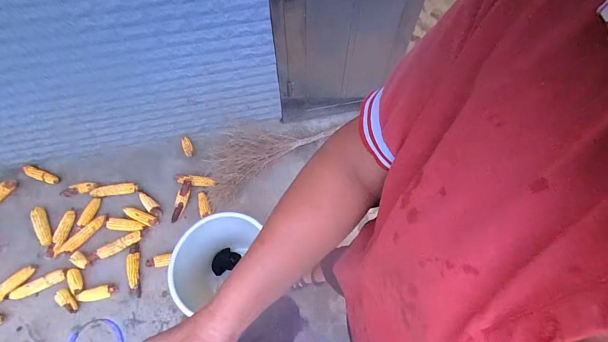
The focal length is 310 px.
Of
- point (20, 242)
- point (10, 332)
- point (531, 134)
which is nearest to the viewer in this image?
point (531, 134)

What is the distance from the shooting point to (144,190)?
139.3 cm

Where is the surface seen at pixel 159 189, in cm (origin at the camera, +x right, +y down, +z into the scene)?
(-64.9, 8.2, 139.0)

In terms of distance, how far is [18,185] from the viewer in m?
1.364

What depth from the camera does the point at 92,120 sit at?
123.4cm

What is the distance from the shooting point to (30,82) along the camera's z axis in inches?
39.82

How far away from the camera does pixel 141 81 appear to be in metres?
1.139

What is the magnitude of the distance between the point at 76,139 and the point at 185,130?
42.9cm

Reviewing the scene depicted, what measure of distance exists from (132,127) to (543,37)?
145.6 cm

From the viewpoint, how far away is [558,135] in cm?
13.5

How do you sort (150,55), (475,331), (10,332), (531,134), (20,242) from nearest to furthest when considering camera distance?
(531,134) → (475,331) → (150,55) → (10,332) → (20,242)

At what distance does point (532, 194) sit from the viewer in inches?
5.63

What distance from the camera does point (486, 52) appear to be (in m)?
0.165

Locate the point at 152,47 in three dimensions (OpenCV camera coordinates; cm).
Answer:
(-49.9, -40.4, 101.7)

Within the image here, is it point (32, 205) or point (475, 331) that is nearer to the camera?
point (475, 331)

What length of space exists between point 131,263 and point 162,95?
0.692m

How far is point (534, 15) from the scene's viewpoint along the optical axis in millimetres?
147

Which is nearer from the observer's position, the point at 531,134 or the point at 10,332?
the point at 531,134

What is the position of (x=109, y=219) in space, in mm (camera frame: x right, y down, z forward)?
(-823, 204, 1314)

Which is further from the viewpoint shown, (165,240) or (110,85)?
(165,240)

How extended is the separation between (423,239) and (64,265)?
1.539 meters

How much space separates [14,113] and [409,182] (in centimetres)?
143.2

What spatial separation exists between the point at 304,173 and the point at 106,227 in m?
1.305
